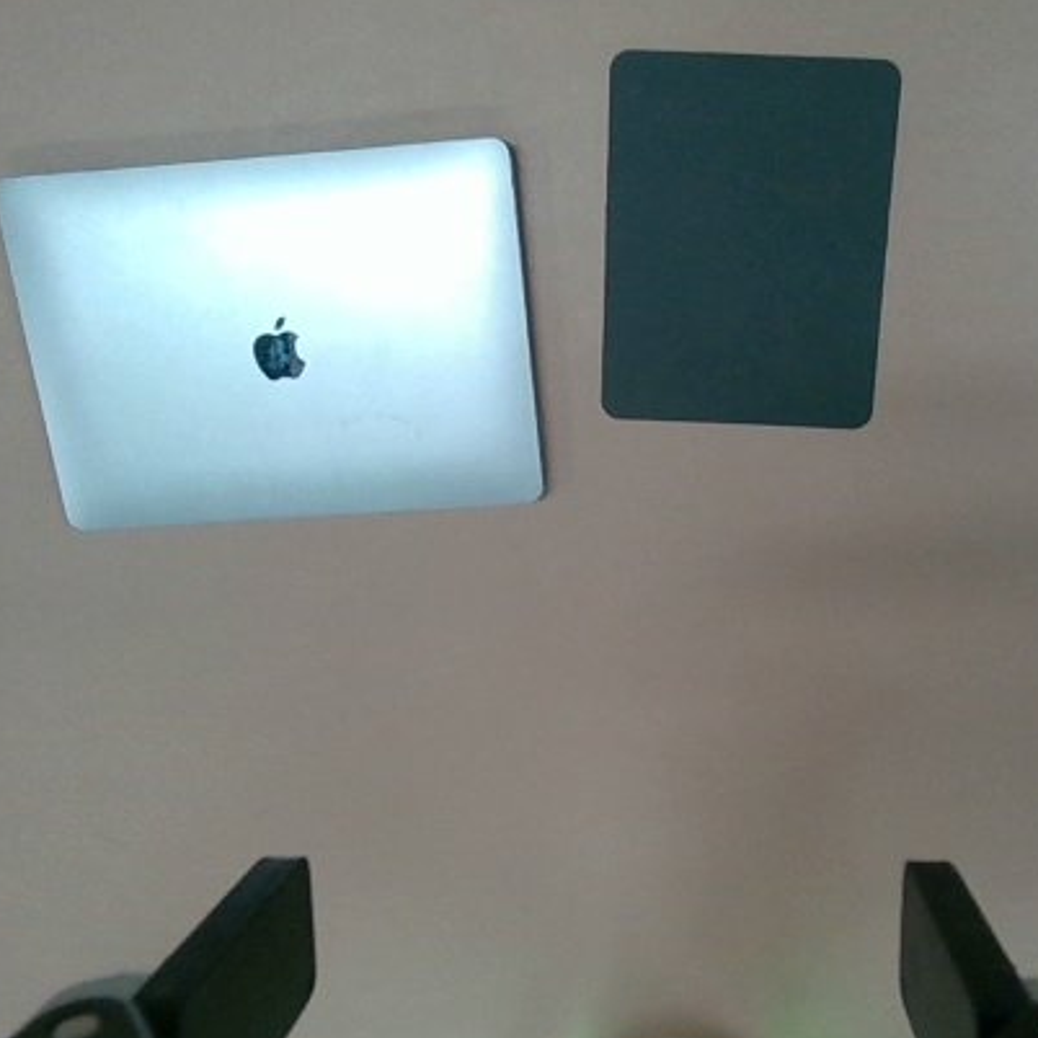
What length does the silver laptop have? 12.1 in
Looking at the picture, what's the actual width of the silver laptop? 8.4 in
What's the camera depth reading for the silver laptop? 23.6 in
